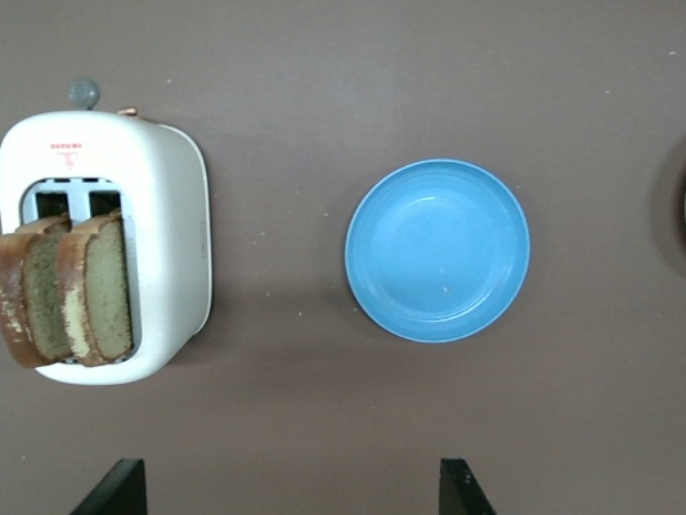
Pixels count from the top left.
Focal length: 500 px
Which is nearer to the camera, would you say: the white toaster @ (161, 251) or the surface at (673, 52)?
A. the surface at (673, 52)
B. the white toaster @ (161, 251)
B.
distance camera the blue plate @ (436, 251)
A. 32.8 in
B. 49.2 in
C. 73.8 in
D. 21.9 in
D.
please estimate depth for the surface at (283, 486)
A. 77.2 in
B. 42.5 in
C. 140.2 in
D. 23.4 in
D.
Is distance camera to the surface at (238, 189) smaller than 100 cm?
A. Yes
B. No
A.
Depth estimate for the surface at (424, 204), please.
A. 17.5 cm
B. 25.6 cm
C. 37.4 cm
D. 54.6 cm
D.
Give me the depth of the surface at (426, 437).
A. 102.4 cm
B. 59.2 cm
B.
